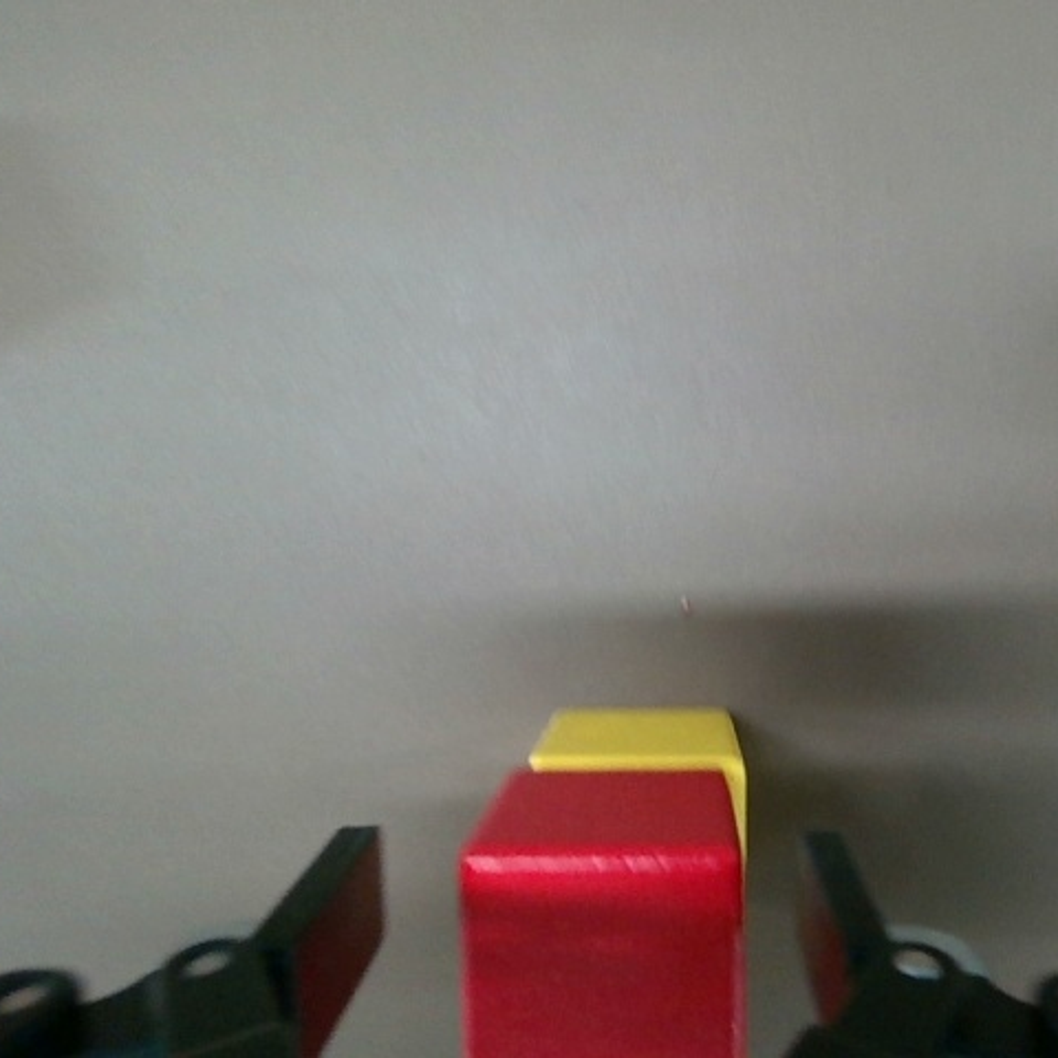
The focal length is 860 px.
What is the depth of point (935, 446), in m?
0.24
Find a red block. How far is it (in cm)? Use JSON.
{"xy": [600, 876], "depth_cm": 15.0}
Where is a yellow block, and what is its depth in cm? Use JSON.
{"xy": [585, 739], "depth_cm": 21.7}
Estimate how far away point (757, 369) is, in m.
0.24
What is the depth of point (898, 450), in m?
0.24
